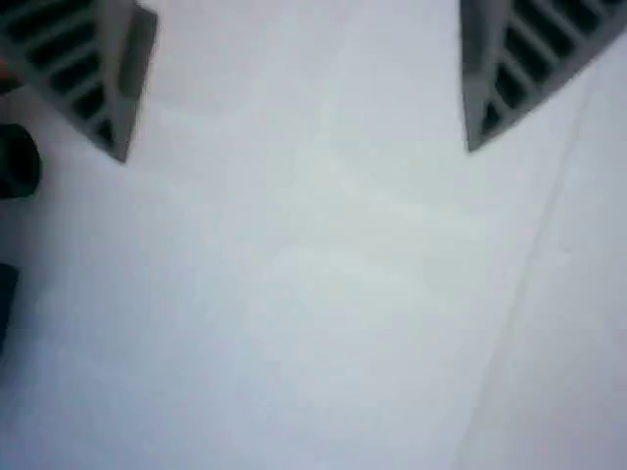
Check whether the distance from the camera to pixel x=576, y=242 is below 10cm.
no
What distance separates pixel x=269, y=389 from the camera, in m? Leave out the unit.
0.23
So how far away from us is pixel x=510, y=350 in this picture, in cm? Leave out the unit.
24
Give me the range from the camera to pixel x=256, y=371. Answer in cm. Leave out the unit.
22
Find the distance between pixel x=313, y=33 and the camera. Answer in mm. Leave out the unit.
221
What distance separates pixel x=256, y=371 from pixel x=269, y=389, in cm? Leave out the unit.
1
